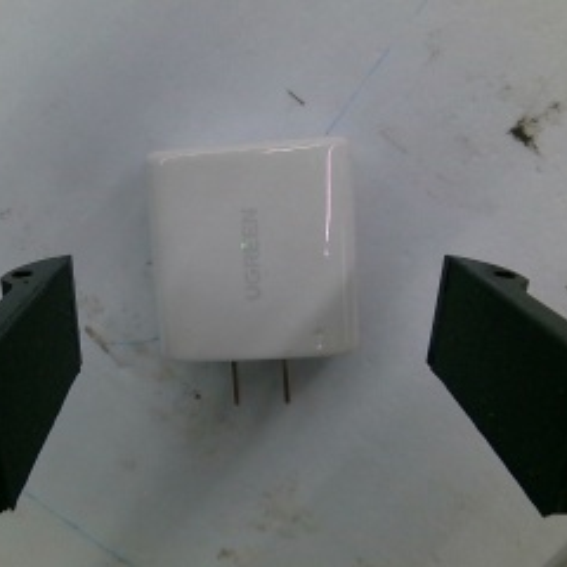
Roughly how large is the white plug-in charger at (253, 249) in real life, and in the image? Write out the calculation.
Actual size ≈ 5.0 cm
Edge pixels: (246, 146), (262, 358)
Size in the image = √((262 - 246)² + (358 - 146)²) = 213 px
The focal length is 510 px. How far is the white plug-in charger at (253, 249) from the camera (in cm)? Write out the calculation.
Depth = focal length · actual size / size in the image = 510 · 5.0 / 213 = 12.0 cm
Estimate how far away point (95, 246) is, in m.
0.145
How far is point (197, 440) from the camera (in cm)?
15.2
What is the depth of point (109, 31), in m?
0.135
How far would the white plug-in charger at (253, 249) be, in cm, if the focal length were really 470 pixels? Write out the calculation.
Depth = focal length · actual size / size in the image = 470 · 5.0 / 213 = 11.0 cm
